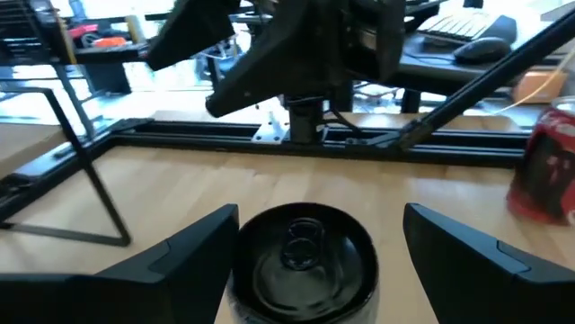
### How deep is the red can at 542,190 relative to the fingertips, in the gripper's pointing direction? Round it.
About 17 cm.

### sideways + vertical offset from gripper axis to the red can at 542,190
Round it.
To center the red can at 542,190 on the tool axis, the gripper moves 24 cm to the right and 7 cm down.

